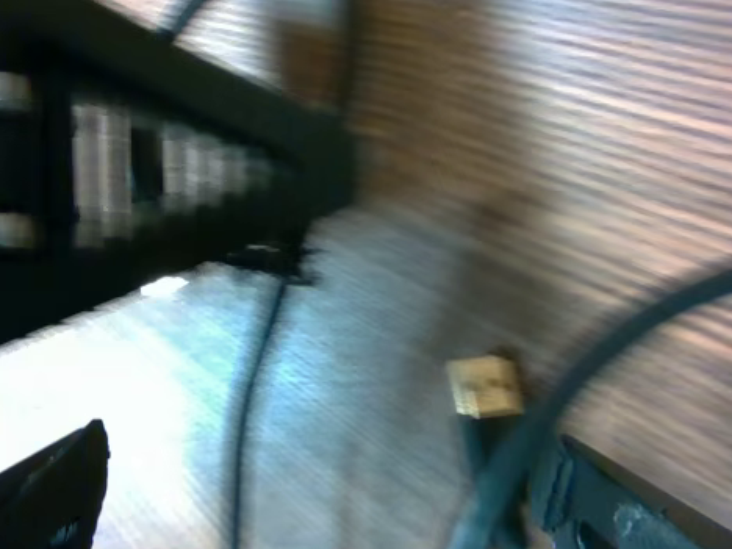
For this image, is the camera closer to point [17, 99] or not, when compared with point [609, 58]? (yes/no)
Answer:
yes
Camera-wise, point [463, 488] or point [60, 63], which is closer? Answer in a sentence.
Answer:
Comparing point [463, 488] with point [60, 63], the nearer to the camera is point [60, 63].
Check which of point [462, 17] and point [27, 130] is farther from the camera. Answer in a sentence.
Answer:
Of the two, point [462, 17] and point [27, 130], the farther is point [462, 17].
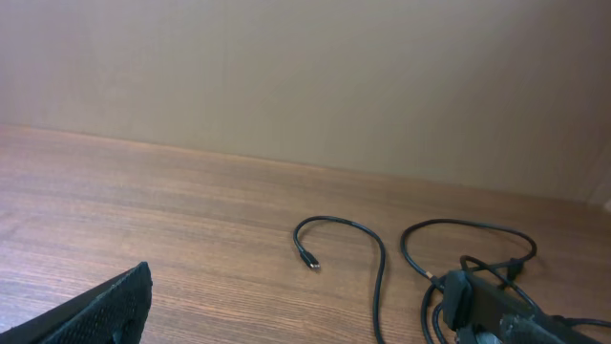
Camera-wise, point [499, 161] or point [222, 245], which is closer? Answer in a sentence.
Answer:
Comparing point [499, 161] with point [222, 245], the nearer to the camera is point [222, 245].
